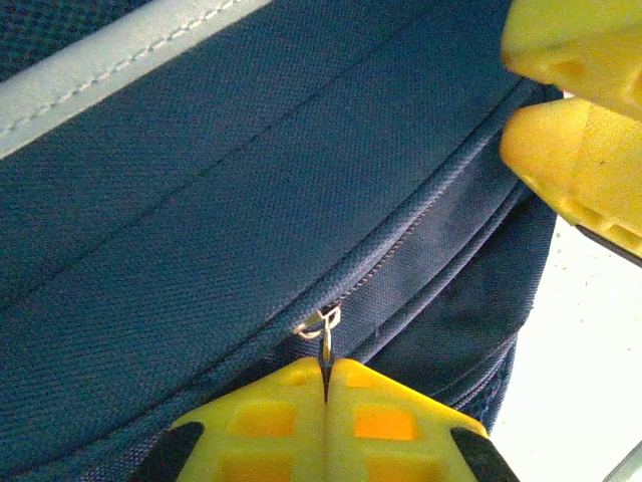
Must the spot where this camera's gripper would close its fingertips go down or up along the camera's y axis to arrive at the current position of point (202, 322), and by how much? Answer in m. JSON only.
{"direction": "up", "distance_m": 0.017}

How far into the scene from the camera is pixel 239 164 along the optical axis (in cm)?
8.9

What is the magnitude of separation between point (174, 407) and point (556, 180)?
109 mm

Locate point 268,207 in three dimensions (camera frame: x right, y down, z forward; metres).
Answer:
(-0.012, -0.007, 0.088)

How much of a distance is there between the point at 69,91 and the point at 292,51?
5.0 cm

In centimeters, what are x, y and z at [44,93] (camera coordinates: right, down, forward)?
(-5.8, -3.1, 8.1)

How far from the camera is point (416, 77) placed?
0.335 feet

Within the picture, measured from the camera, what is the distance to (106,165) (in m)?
0.083

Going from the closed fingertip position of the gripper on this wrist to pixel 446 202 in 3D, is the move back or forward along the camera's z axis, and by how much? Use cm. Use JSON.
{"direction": "forward", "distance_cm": 1.9}

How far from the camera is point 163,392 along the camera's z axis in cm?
7.6

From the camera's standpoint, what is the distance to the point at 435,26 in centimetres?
10.6

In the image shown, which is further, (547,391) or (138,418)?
(547,391)

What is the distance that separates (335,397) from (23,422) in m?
0.057

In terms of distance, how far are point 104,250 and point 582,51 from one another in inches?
3.59

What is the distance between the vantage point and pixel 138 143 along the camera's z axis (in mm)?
85

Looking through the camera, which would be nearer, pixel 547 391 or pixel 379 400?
pixel 379 400

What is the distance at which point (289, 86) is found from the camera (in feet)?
0.307

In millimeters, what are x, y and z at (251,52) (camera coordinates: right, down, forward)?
(-17, -44, 92)

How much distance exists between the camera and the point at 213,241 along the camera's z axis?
0.275ft

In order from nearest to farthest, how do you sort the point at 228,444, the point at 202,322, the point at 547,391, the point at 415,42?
the point at 228,444 → the point at 202,322 → the point at 415,42 → the point at 547,391

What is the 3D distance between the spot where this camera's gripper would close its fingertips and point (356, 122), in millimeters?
64

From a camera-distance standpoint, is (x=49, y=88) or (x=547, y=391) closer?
(x=49, y=88)

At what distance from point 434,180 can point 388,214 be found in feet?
0.050

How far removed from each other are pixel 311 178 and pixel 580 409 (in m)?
0.249

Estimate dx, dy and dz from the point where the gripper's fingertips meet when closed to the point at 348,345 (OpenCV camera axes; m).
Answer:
(0.006, -0.005, 0.014)

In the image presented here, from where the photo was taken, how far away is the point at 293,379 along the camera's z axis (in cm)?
8.1

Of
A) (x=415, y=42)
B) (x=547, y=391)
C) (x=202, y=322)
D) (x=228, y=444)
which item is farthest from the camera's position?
(x=547, y=391)
